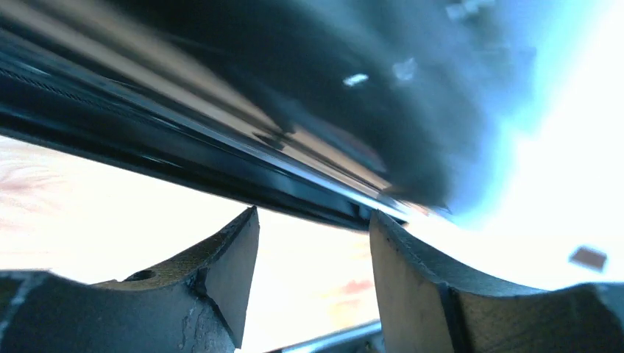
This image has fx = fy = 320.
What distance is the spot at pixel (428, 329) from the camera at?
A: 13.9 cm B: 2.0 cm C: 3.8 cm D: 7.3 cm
D: 7.3 cm
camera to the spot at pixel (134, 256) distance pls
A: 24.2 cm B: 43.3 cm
A: 24.2 cm
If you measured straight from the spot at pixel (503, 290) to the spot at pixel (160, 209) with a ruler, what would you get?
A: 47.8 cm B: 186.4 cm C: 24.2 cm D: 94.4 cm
C: 24.2 cm
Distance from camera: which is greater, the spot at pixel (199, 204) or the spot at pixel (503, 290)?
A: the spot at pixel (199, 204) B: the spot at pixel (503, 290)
A: the spot at pixel (199, 204)
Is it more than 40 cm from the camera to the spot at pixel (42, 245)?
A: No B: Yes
A: No
